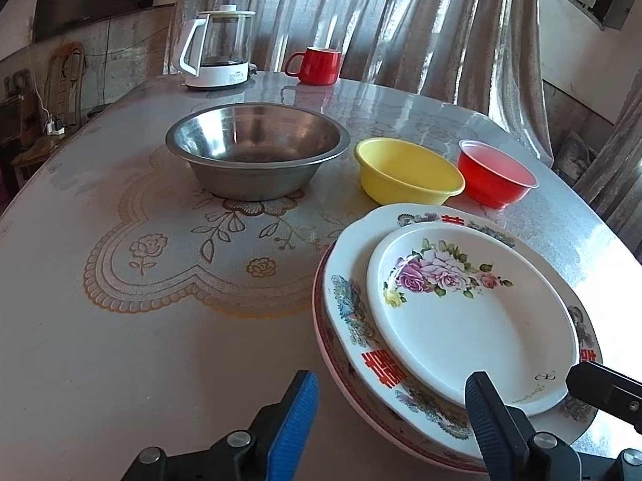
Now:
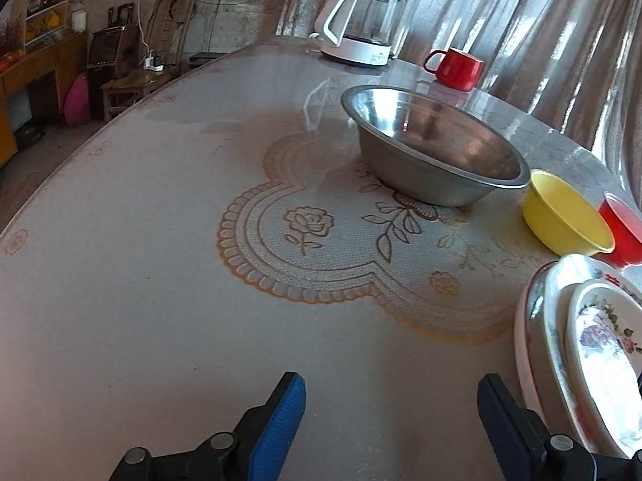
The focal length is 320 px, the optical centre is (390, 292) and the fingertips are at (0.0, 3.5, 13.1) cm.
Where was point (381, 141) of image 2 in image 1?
[194, 163]
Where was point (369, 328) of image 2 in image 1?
[188, 321]
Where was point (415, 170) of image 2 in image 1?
[233, 177]
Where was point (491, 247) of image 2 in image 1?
[318, 223]
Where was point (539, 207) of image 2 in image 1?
[366, 171]
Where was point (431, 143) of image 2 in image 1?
[262, 145]
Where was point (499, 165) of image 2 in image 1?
[321, 143]
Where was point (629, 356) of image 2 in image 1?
[491, 291]
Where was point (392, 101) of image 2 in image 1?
[216, 120]
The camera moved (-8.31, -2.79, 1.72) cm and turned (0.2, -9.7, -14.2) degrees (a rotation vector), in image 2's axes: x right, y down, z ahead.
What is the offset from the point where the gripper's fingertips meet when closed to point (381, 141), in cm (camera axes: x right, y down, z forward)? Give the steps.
In image 1: (194, 163)
Lens distortion: too large to triangulate
Depth by eye ~ 20.1 cm
Right of the camera ~ -0.6 cm
Down from the camera ~ -10.4 cm
Offset = (right, down, depth) - fingertips = (-0.6, -10.4, 20.1) - (0.0, 3.5, 13.1) = (-0.6, -13.9, 7.0) cm
Between the fingers? no
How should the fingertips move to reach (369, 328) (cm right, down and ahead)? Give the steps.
In image 1: (188, 321)
Lens distortion: too large to triangulate
Depth by eye ~ 16.8 cm
Right of the camera = (x - centre x) * depth / focal length = (369 - 390) * 16.8 / 320 = -1.1 cm
Down from the camera = (y - centre y) * depth / focal length = (328 - 292) * 16.8 / 320 = 1.9 cm
Offset = (right, down, depth) - fingertips = (-1.1, 1.9, 16.8) - (0.0, 3.5, 13.1) = (-1.1, -1.6, 3.7) cm
Between the fingers? no
